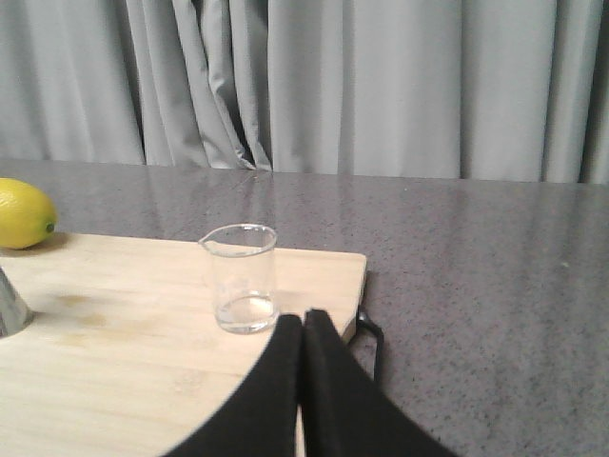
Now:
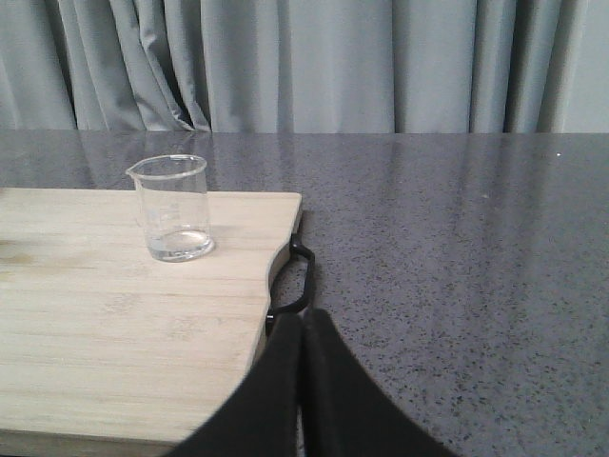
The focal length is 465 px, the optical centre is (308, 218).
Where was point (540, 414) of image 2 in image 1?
out of view
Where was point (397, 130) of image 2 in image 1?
[463, 175]
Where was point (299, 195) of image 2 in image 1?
[364, 257]
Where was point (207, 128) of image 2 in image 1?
[269, 167]
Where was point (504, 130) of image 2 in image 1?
[581, 180]
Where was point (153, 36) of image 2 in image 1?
[221, 80]
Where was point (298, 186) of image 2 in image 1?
[361, 240]
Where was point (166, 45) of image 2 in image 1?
[233, 88]
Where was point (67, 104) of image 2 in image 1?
[136, 136]
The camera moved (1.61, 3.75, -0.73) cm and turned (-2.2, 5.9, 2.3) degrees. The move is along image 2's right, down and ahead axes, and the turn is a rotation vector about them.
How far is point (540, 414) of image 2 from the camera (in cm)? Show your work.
Match in image 1: out of view, so can't triangulate
Depth ≈ 21.2 cm
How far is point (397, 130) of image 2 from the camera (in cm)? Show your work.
Match in image 1: (463, 175)
Lens distortion: small
With the camera's turn undone = (463, 175) rotated by (2.2, -5.9, -2.3) degrees = (410, 153)
Parallax in y = 153 - 130 = 23 px
Pixels from centre = 153 - 218 = -65 px
Depth = (focal length × move down - pixels from centre × move ahead) / parallax = (465 × 3.75 - (-65) × (-0.73)) / 23 = (1743.75 - 47.45) / 23 = 1696.3 / 23 = 73.8 cm
